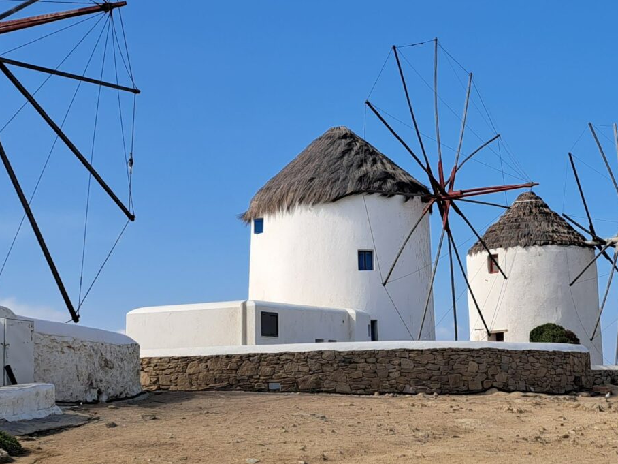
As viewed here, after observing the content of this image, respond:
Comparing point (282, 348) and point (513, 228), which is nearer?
point (282, 348)

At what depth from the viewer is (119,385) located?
18378 millimetres

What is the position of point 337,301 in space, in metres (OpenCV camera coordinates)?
(0.73, 1.72, 28.33)

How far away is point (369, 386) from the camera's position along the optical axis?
69.9 feet

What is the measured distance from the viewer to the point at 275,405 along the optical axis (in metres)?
17.1

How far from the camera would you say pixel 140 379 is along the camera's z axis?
66.3 ft

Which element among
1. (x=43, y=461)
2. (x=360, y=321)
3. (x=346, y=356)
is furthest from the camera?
(x=360, y=321)

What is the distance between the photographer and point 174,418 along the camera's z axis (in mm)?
15217

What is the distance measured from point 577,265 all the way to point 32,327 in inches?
879

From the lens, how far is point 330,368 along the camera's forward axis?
21.1 metres

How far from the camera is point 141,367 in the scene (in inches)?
840

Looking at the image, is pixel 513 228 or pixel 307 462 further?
pixel 513 228

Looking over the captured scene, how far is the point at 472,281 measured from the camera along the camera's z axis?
37412 millimetres

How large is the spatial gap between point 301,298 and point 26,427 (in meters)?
15.6

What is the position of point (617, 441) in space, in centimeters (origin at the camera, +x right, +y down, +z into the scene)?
(375, 256, 1354)

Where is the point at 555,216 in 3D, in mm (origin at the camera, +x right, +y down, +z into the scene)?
(8041, -501, 36491)

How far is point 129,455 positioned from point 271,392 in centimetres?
918

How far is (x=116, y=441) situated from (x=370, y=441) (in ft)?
9.05

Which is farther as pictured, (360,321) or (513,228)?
(513,228)

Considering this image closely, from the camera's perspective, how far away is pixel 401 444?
42.1 feet

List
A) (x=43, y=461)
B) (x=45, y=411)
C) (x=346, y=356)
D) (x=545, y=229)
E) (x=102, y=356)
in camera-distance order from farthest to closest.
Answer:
(x=545, y=229), (x=346, y=356), (x=102, y=356), (x=45, y=411), (x=43, y=461)

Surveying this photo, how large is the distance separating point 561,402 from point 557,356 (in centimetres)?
461

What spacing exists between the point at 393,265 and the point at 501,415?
38.8ft
